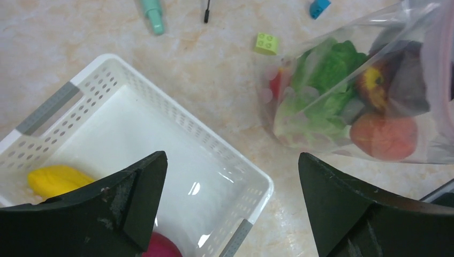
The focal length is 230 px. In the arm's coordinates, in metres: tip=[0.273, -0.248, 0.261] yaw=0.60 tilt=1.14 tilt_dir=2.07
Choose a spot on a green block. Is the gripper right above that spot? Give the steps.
Green block: pixel (267, 44)
Spot straight below the gripper: (198, 177)
Error right in the image ≈ 0.117 m
Error up in the image ≈ 0.247 m
Image right, in the arm's axes = (cos(yaw), sin(yaw)) = (cos(0.60), sin(0.60)) = (0.825, 0.565)
Image up, in the arm's axes = (-sin(yaw), cos(yaw)) = (-0.565, 0.825)
Move = error right × image right + error up × image up = 0.117 × (0.825, 0.565) + 0.247 × (-0.565, 0.825) = (-0.043, 0.270) m
New position = tip + move = (0.273, -0.248) + (-0.043, 0.270) = (0.230, 0.022) m
Distance to move = √((-0.043)² + 0.270²) = 0.273 m
Lined up (within 0.02 m)? 0.273 ≥ 0.02, so no
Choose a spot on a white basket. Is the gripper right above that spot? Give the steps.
White basket: pixel (125, 122)
Spot straight below the gripper: (198, 177)
Error right in the image ≈ -0.121 m
Error up in the image ≈ 0.084 m
Image right, in the arm's axes = (cos(yaw), sin(yaw)) = (cos(0.60), sin(0.60)) = (0.825, 0.565)
Image up, in the arm's axes = (-sin(yaw), cos(yaw)) = (-0.565, 0.825)
Move = error right × image right + error up × image up = -0.121 × (0.825, 0.565) + 0.084 × (-0.565, 0.825) = (-0.147, 0.001) m
New position = tip + move = (0.273, -0.248) + (-0.147, 0.001) = (0.126, -0.247) m
Distance to move = √((-0.147)² + 0.001²) = 0.147 m
Lined up (within 0.02 m)? 0.147 ≥ 0.02, so no
